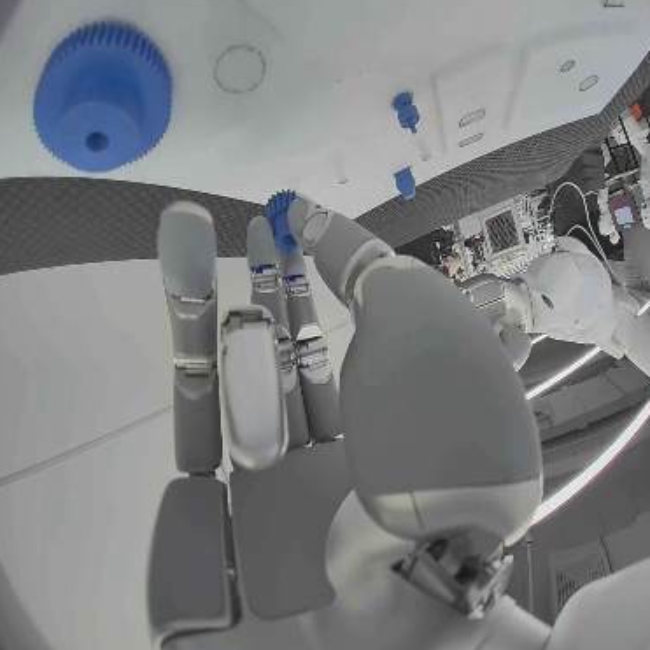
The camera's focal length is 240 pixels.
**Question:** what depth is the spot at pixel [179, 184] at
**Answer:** About 141 millimetres

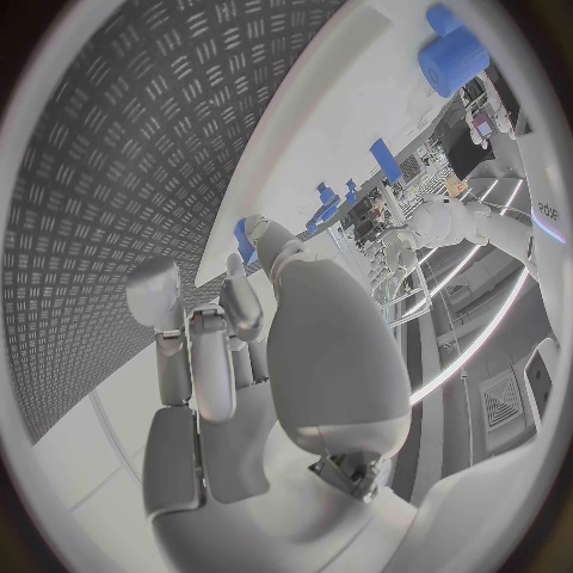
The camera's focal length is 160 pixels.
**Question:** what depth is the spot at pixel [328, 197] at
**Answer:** About 126 millimetres

